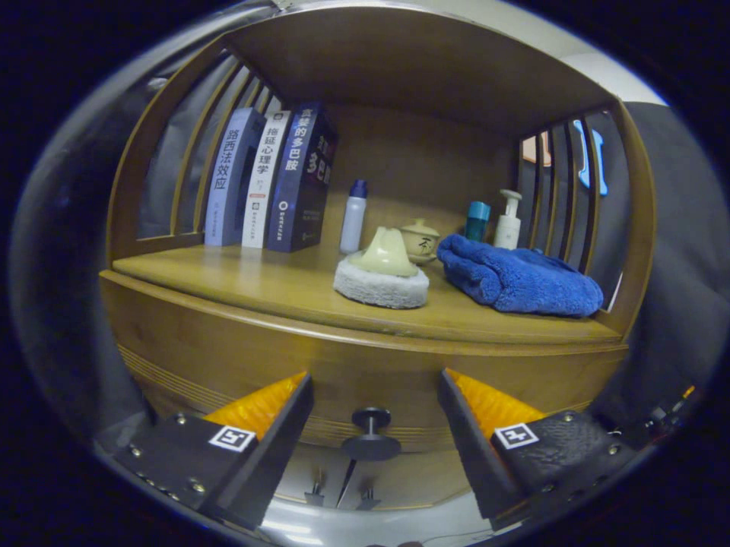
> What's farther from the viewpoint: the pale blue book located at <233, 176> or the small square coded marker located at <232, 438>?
That's the pale blue book.
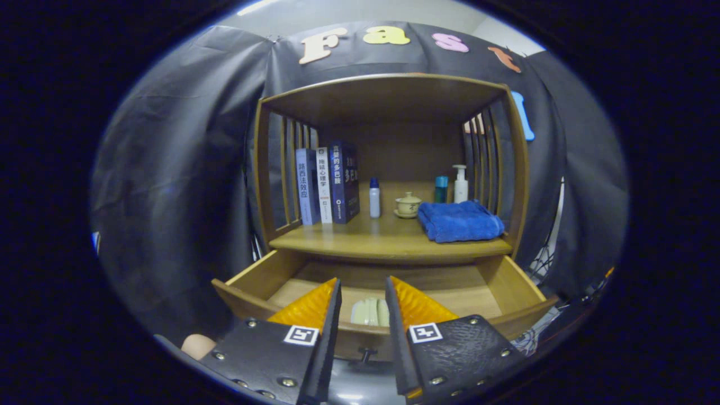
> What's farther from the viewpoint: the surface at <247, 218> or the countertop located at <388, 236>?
That's the surface at <247, 218>.
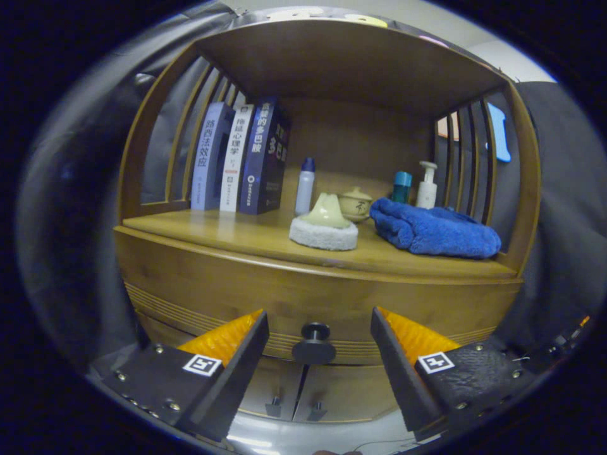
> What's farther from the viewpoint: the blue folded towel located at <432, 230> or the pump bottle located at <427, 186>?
That's the pump bottle.
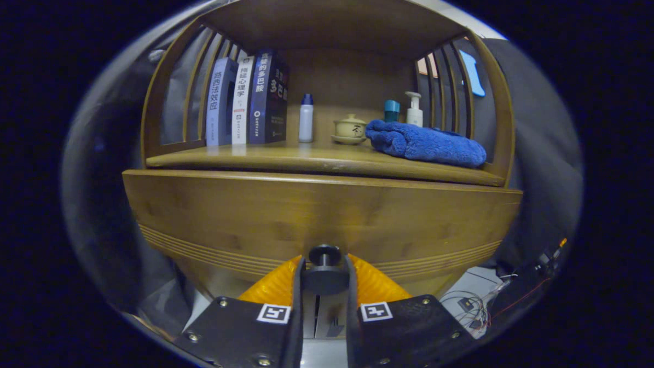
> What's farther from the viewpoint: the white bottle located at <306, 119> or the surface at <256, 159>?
That's the white bottle located at <306, 119>.
